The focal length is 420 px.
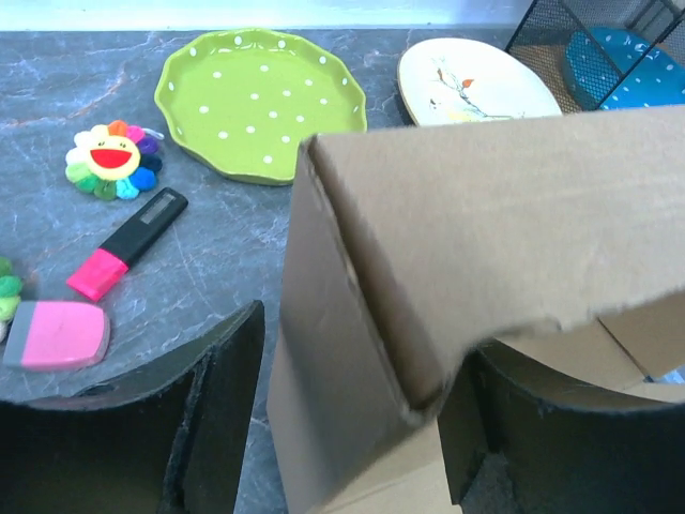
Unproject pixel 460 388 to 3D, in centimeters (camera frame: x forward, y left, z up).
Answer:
(10.5, -2.8, -3.3)

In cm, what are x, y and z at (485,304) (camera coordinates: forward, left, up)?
(7.7, -2.5, -0.8)

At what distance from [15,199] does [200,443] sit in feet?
1.096

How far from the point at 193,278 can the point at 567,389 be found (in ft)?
0.966

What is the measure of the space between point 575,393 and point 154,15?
526 millimetres

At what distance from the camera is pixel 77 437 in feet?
0.163

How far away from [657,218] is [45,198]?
1.268 ft

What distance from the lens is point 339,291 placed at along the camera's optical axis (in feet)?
0.305

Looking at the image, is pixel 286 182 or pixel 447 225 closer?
pixel 447 225

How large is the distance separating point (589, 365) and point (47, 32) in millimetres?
556

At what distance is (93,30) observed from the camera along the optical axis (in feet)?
1.361

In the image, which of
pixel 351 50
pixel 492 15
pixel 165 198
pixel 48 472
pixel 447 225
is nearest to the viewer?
pixel 48 472

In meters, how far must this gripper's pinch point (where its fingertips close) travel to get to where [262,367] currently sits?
0.176

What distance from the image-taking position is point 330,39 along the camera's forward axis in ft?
1.600

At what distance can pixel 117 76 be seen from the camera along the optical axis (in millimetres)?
395

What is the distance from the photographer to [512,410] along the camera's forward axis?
2.86 inches

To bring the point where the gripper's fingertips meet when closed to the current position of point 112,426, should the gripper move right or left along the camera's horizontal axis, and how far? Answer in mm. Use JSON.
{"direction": "left", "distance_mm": 30}

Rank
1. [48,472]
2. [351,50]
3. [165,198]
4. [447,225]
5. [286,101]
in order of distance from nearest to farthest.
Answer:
[48,472]
[447,225]
[165,198]
[286,101]
[351,50]

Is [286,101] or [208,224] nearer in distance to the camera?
[208,224]

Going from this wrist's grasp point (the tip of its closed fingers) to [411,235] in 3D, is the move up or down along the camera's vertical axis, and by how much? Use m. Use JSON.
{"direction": "up", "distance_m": 0.023}

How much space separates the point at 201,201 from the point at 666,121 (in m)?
0.317

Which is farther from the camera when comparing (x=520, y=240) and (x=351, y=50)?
(x=351, y=50)

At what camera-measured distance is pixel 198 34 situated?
44.3cm

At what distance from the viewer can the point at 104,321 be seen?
0.913ft

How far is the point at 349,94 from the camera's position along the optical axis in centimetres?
42.8

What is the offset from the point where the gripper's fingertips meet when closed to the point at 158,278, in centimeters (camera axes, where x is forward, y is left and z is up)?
(16.7, 14.2, 0.3)

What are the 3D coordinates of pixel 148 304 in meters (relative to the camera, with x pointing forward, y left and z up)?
(0.306, 0.147, -0.034)
